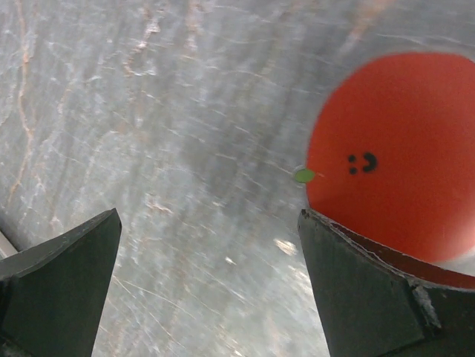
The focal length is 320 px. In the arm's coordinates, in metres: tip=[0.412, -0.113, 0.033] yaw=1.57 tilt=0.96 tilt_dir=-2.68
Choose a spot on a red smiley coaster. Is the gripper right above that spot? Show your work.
Red smiley coaster: at (415, 152)
Spot straight below the gripper: (236, 207)
Offset right in the picture ≈ 0.081 m
Offset up in the picture ≈ 0.029 m
Picture right, in the arm's axes = (cos(yaw), sin(yaw)) = (cos(1.57), sin(1.57)) = (0.001, 1.000)
Picture up, in the arm's axes = (-sin(yaw), cos(yaw)) = (-1.000, 0.001)
Move = offset right * picture right + offset up * picture up = 0.081 * (0.001, 1.000) + 0.029 * (-1.000, 0.001) = (-0.029, 0.081) m
Target = tip + move = (0.412, -0.113) + (-0.029, 0.081) = (0.383, -0.032) m
Length of the move = sqrt((-0.029)^2 + 0.081^2) = 0.086 m
Lined up (within 0.02 m)? 0.086 >= 0.02, so no
